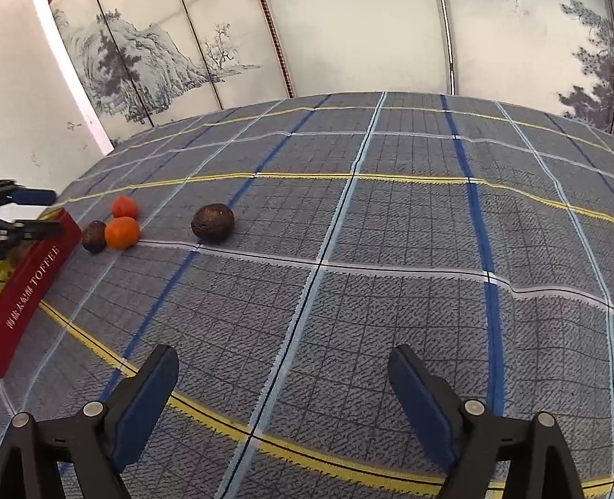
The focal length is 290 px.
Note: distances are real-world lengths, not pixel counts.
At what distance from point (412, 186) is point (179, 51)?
51.26 inches

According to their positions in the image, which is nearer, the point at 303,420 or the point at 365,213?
the point at 303,420

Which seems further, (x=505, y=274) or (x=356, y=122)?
(x=356, y=122)

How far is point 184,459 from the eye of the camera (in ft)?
0.341

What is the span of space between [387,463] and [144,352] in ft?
0.506

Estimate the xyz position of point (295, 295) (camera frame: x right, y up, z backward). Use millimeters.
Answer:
(-6, -27, -169)

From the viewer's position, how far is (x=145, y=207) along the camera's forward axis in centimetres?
30.9

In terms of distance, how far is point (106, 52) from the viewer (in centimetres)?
100.3

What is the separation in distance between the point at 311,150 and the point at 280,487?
12.02 inches

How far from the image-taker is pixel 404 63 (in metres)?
0.652

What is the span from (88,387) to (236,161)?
0.290m

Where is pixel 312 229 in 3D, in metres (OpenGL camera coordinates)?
(0.004, 0.014, -0.210)

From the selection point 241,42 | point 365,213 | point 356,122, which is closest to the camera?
point 365,213

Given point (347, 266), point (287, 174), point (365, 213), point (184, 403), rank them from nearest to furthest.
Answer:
1. point (184, 403)
2. point (347, 266)
3. point (365, 213)
4. point (287, 174)

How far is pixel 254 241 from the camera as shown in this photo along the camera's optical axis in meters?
0.215

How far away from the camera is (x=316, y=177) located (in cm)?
26.7

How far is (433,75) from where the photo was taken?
0.645 meters

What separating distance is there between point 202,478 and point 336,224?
182 millimetres

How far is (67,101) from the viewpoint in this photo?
1205 millimetres

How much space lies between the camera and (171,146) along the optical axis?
0.476 m

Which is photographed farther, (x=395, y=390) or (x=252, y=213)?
(x=252, y=213)

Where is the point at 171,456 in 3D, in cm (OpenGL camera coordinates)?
(-6.6, -10.3, -10.5)

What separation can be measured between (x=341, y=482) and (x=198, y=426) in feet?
0.245
